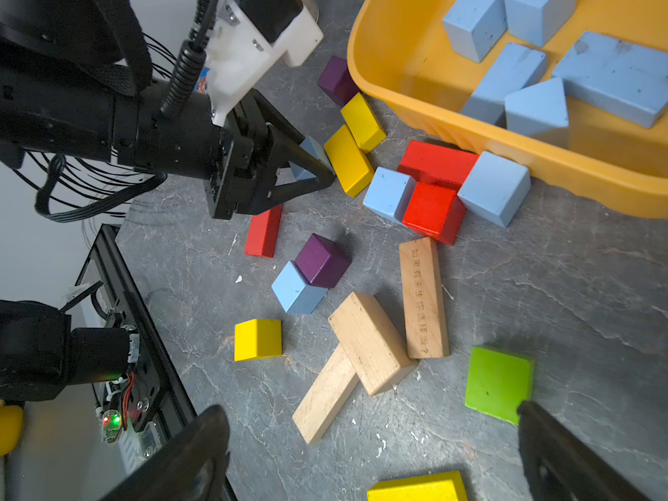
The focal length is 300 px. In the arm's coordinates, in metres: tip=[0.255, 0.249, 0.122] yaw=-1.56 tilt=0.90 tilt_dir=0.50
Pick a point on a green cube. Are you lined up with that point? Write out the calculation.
Green cube: at (501, 372)
Going straight down, the gripper lands at: (464, 382)
Error right in the picture ≈ 0.027 m
Error up in the picture ≈ 0.009 m
Picture right, in the arm's axes = (cos(yaw), sin(yaw)) = (cos(-1.56), sin(-1.56)) = (0.011, -1.000)
Picture up, in the arm's axes = (-sin(yaw), cos(yaw)) = (1.000, 0.011)
Move = error right · picture right + error up · picture up = 0.027 · (0.011, -1.000) + 0.009 · (1.000, 0.011) = (0.009, -0.027) m
Goal = tip + move = (0.255, 0.249) + (0.009, -0.027) = (0.264, 0.222) m
Length of the move = √(0.009² + (-0.027)²) = 0.028 m
Lined up (within 0.02 m)? 0.028 ≥ 0.02, so no
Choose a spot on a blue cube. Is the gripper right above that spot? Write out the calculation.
Blue cube: at (498, 185)
Going straight down, the gripper lands at: (464, 382)
Error right in the picture ≈ 0.036 m
Error up in the picture ≈ 0.106 m
Picture right, in the arm's axes = (cos(yaw), sin(yaw)) = (cos(-1.56), sin(-1.56)) = (0.011, -1.000)
Picture up, in the arm's axes = (-sin(yaw), cos(yaw)) = (1.000, 0.011)
Move = error right · picture right + error up · picture up = 0.036 · (0.011, -1.000) + 0.106 · (1.000, 0.011) = (0.106, -0.035) m
Goal = tip + move = (0.255, 0.249) + (0.106, -0.035) = (0.361, 0.214) m
Length of the move = √(0.106² + (-0.035)²) = 0.112 m
Lined up (within 0.02 m)? 0.112 ≥ 0.02, so no
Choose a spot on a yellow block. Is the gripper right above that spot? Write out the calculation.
Yellow block: at (421, 496)
Going straight down, the gripper lands at: (464, 382)
Error right in the picture ≈ -0.027 m
Error up in the picture ≈ -0.059 m
Picture right, in the arm's axes = (cos(yaw), sin(yaw)) = (cos(-1.56), sin(-1.56)) = (0.011, -1.000)
Picture up, in the arm's axes = (-sin(yaw), cos(yaw)) = (1.000, 0.011)
Move = error right · picture right + error up · picture up = -0.027 · (0.011, -1.000) + (-0.059) · (1.000, 0.011) = (-0.059, 0.026) m
Goal = tip + move = (0.255, 0.249) + (-0.059, 0.026) = (0.196, 0.275) m
Length of the move = √((-0.059)² + 0.026²) = 0.064 m
Lined up (within 0.02 m)? 0.064 ≥ 0.02, so no
